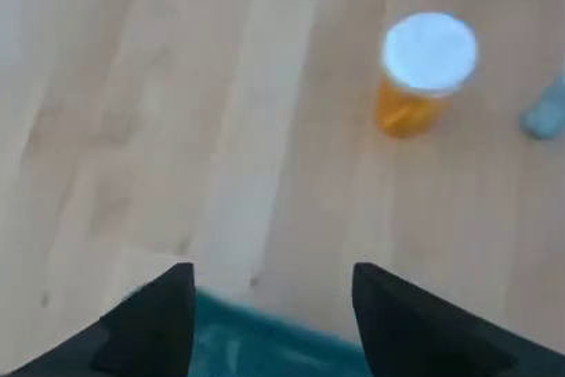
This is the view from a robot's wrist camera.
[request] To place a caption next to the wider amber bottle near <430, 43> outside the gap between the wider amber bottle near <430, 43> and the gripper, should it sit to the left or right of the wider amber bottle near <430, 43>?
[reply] Right.
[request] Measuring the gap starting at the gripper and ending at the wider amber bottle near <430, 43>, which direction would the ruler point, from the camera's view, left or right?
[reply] Right.
